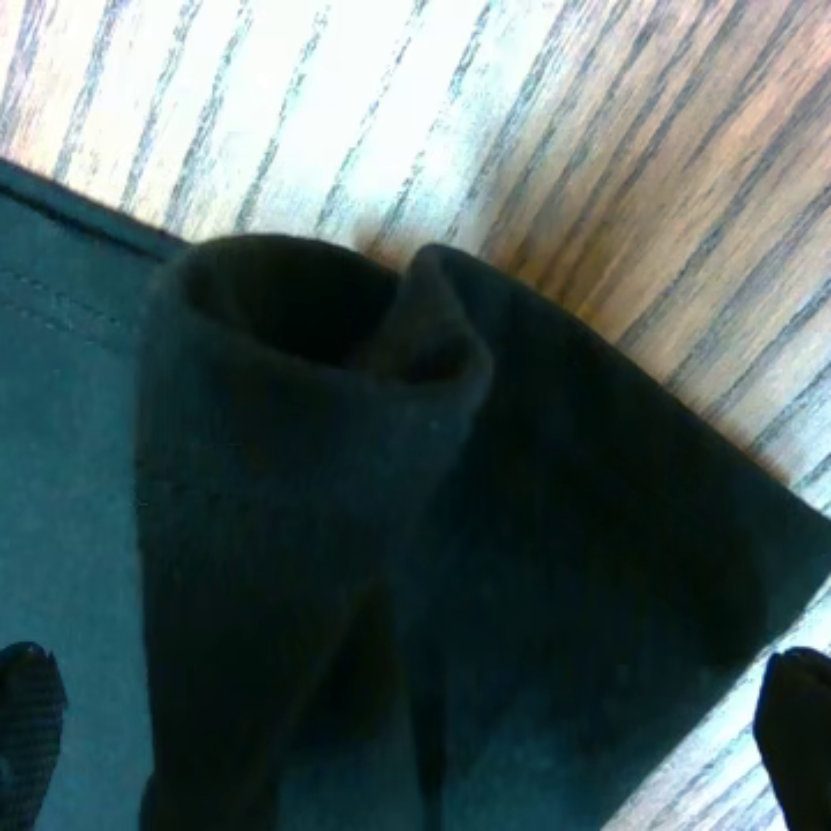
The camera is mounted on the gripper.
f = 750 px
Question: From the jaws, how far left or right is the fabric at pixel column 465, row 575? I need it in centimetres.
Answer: 0.9 right

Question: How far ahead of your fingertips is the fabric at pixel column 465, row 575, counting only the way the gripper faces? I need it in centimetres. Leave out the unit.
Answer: 3.1

